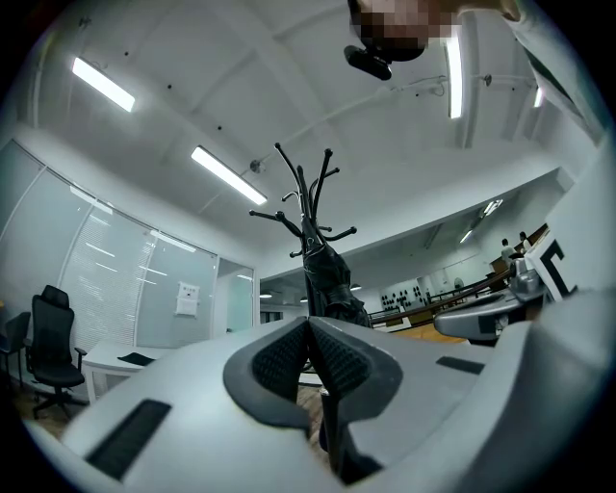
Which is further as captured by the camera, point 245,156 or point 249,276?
point 249,276

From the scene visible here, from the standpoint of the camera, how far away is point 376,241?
2.447 metres

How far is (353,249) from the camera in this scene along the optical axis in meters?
2.592

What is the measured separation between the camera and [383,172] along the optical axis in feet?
9.603

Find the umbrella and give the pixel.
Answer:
[332, 279]

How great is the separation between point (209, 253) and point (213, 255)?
0.085m

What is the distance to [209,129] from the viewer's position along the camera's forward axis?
1.776 m

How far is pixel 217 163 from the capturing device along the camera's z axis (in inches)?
60.64

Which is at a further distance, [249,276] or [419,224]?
[249,276]

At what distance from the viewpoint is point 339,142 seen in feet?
7.875

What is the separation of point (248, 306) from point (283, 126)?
3.651 meters

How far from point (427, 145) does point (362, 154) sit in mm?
1624

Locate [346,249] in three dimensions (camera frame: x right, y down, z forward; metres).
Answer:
(0.723, 0.069, 2.633)

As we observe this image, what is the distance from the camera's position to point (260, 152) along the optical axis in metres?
2.399

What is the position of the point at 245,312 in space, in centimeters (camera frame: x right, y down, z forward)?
(-139.7, 149.9, 296.9)

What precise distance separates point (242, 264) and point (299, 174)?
2.968m

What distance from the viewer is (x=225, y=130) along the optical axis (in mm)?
1895

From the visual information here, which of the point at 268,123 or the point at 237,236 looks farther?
the point at 237,236
